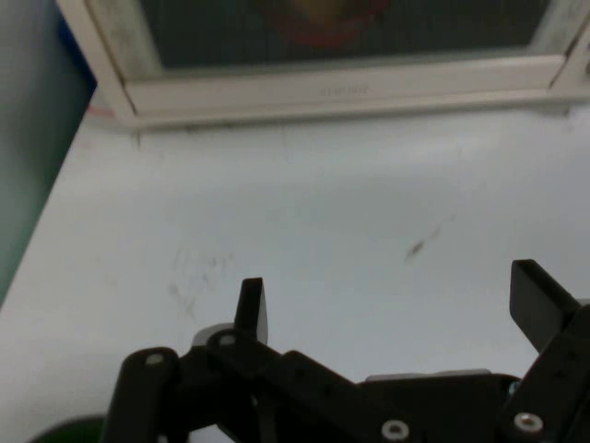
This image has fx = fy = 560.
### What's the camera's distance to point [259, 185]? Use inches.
21.3 inches

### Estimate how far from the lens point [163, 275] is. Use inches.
19.4 inches

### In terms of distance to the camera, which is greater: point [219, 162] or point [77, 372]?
Point [219, 162]

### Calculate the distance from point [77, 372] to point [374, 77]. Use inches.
14.1 inches

